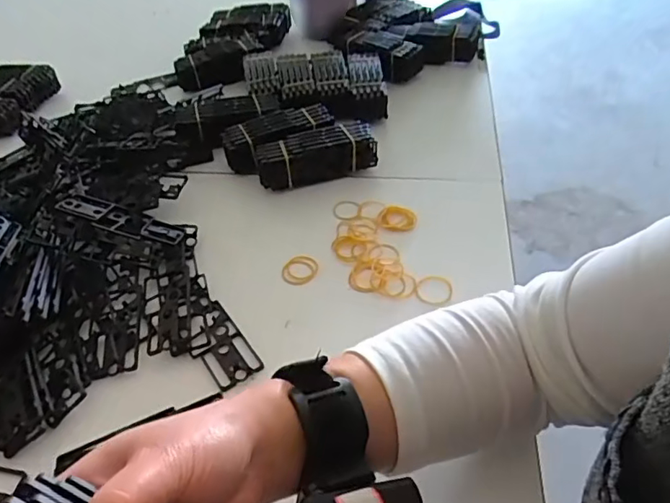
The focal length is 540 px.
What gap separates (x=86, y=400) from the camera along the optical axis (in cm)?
41.2

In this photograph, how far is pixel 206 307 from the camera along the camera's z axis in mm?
479

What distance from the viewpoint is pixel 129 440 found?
0.760 feet

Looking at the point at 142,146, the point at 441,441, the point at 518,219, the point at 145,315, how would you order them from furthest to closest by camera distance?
the point at 518,219 → the point at 142,146 → the point at 145,315 → the point at 441,441

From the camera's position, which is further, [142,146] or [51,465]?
[142,146]

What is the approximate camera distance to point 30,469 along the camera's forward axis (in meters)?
0.38

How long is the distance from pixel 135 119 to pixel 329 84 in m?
0.26

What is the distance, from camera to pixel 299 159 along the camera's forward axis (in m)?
0.57

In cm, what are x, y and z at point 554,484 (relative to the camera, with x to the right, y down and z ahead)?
(20.6, 21.9, 53.4)

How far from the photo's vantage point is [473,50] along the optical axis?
2.530 feet

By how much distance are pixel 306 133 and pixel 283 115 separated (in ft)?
0.18

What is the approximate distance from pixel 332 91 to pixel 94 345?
408 mm

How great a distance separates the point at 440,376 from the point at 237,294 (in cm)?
23.0

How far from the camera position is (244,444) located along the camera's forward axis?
24.4 cm

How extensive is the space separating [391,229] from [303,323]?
139 millimetres

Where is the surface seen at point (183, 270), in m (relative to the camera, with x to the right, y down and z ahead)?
(-0.140, 0.017, 0.496)

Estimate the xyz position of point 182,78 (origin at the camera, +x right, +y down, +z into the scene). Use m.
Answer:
(-0.224, -0.254, 0.773)

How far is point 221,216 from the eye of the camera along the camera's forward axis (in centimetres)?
55.8

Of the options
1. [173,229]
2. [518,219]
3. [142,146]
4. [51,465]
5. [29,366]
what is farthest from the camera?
[518,219]

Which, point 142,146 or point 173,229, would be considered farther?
point 142,146

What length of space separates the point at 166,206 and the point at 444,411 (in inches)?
14.64

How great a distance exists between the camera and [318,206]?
1.883 ft

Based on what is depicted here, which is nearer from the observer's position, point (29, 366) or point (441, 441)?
point (441, 441)
